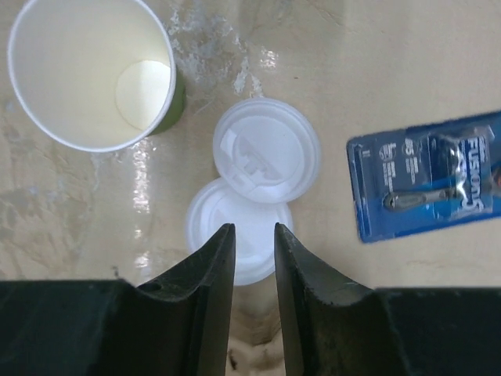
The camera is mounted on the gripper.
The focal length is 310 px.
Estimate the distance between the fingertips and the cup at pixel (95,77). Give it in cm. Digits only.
17.9
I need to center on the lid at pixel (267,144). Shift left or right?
right
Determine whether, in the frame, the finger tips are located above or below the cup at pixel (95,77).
below
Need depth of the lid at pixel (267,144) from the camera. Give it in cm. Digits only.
27.4
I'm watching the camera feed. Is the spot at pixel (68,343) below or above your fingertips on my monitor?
below
